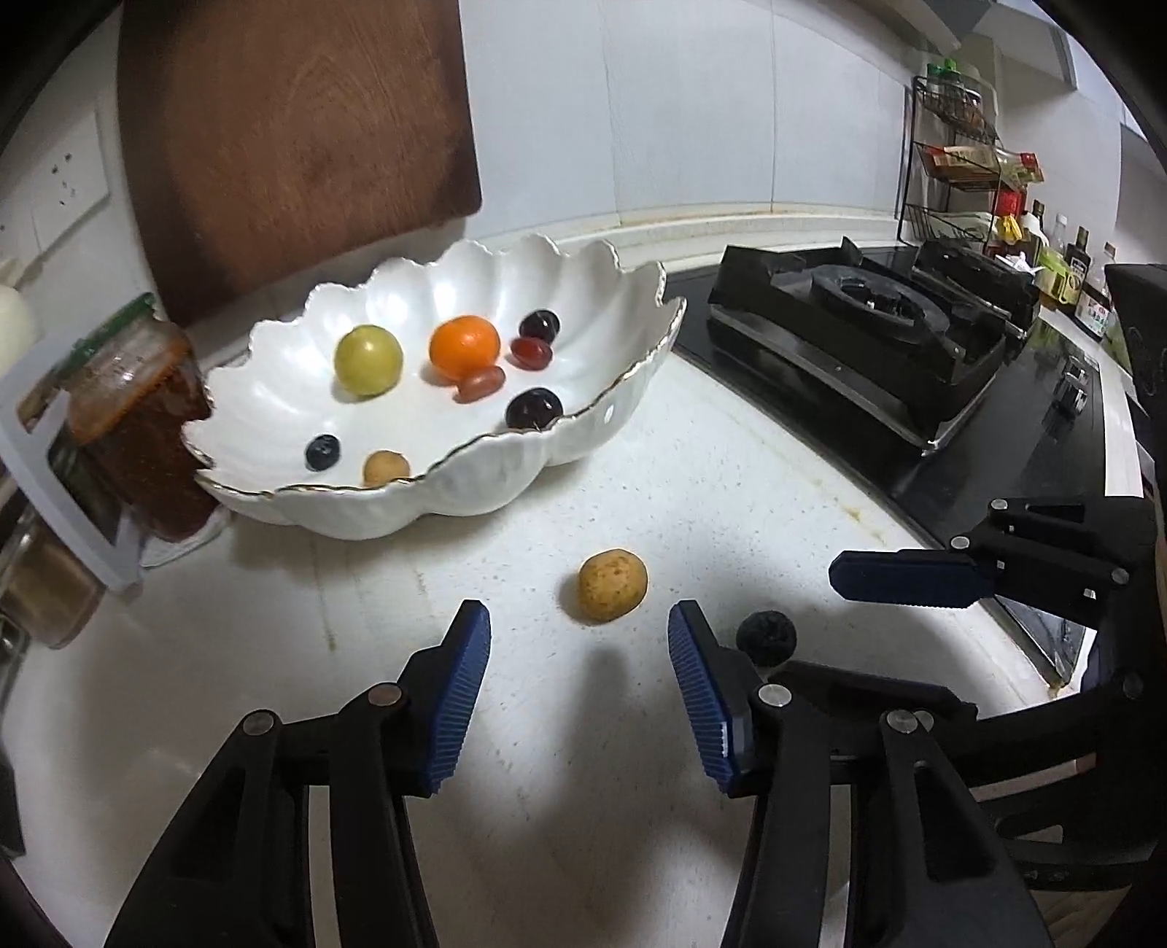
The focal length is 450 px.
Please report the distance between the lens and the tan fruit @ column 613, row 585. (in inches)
6.0

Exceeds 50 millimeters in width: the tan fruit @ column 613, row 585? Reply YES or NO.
NO

